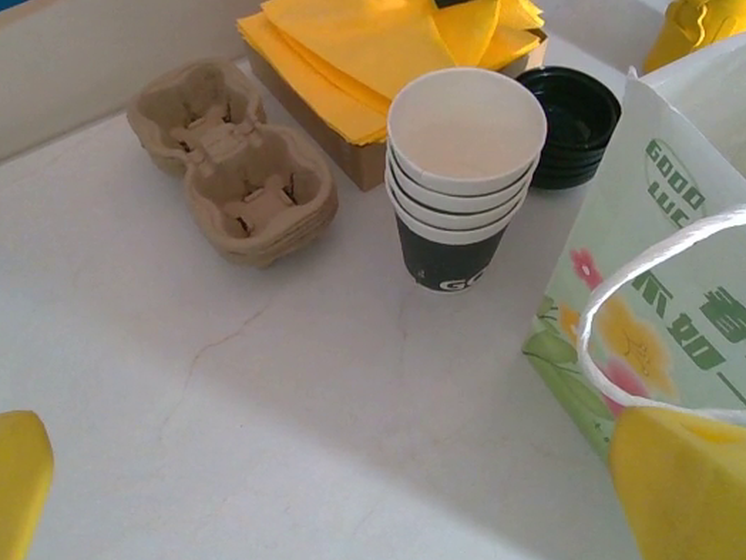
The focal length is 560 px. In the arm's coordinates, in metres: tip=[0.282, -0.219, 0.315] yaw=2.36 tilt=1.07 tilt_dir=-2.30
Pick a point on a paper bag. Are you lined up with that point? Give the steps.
Paper bag: pixel (674, 217)
Where the gripper would land, going straight down: below the image
Gap right in the image: about 0.114 m
Gap up in the image: about 0.089 m
Image right, in the arm's axes = (cos(yaw), sin(yaw)) = (cos(2.36), sin(2.36)) = (-0.710, 0.704)
Image up, in the arm's axes = (-sin(yaw), cos(yaw)) = (-0.704, -0.710)
Move = gap right * image right + gap up * image up = 0.114 * (-0.710, 0.704) + 0.089 * (-0.704, -0.710) = (-0.144, 0.017) m
Target = tip + move = (0.282, -0.219) + (-0.144, 0.017) = (0.138, -0.202) m
Length of the move = sqrt((-0.144)^2 + 0.017^2) = 0.145 m
Lined up (within 0.02 m)? 0.145 >= 0.02, so no
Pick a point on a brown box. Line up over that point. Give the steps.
Brown box: pixel (315, 128)
Where the gripper would land, going straight down: below the image
Gap right in the image: about -0.033 m
Gap up in the image: about 0.335 m
Image right, in the arm's axes = (cos(yaw), sin(yaw)) = (cos(2.36), sin(2.36)) = (-0.710, 0.704)
Image up, in the arm's axes = (-sin(yaw), cos(yaw)) = (-0.704, -0.710)
Move = gap right * image right + gap up * image up = -0.033 * (-0.710, 0.704) + 0.335 * (-0.704, -0.710) = (-0.212, -0.261) m
Target = tip + move = (0.282, -0.219) + (-0.212, -0.261) = (0.070, -0.480) m
Length of the move = sqrt((-0.212)^2 + (-0.261)^2) = 0.336 m
Lined up before moving (within 0.02 m)? 0.336 >= 0.02, so no
